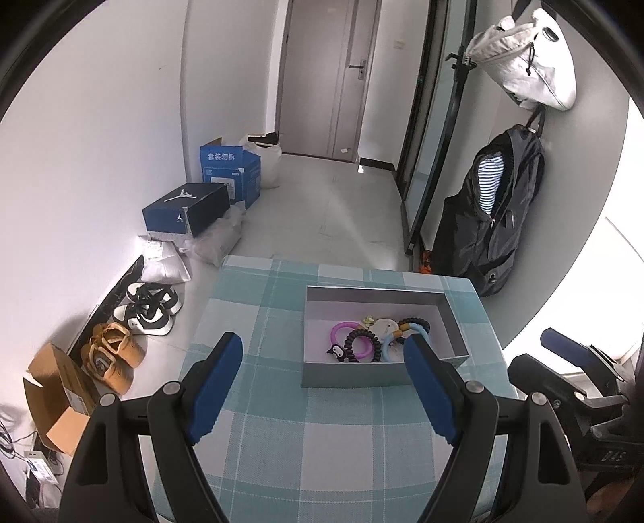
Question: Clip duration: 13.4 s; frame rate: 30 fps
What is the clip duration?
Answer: 13.4 s

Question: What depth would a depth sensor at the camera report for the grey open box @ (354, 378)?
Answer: approx. 23.5 cm

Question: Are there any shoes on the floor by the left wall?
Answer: Yes, there are shoes on the floor by the left wall.

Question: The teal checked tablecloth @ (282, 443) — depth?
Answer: approx. 20.2 cm

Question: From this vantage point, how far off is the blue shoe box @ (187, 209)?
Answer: approx. 80.5 cm

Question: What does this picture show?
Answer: A gripper's fingers reach over a table with a checked cloth and an open grey box of ring-shaped bands, with shoes, boxes and hanging bags in the hallway around it.

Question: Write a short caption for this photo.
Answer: An open box on a checked tablecloth in a white hallway.

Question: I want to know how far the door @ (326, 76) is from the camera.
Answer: approx. 174.9 cm

